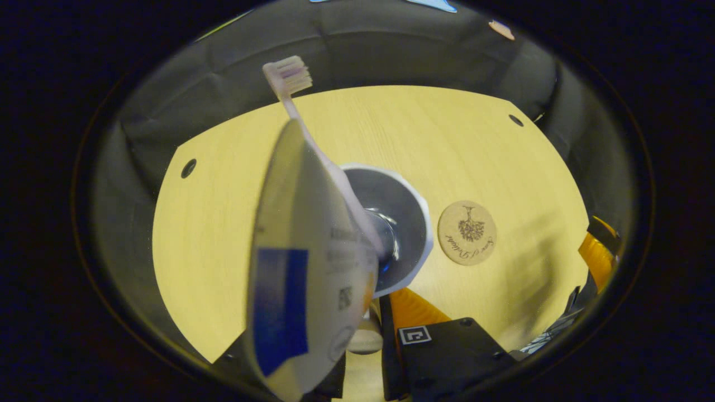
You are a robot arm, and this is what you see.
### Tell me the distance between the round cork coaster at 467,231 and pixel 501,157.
Approximately 0.19 m.

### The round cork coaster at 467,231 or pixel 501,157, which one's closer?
The round cork coaster at 467,231 is the nearer one.

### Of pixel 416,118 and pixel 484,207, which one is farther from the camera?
Pixel 416,118, it's more distant.

